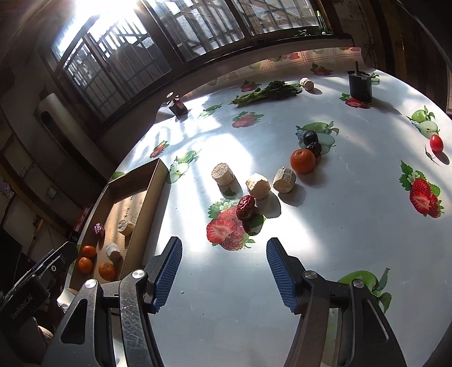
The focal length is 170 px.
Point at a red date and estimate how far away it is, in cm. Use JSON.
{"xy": [245, 207], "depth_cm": 19.1}
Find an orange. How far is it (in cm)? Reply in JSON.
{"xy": [302, 158], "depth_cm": 19.2}
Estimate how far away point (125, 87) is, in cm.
128.2
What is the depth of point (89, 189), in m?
1.57
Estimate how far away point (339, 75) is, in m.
0.35
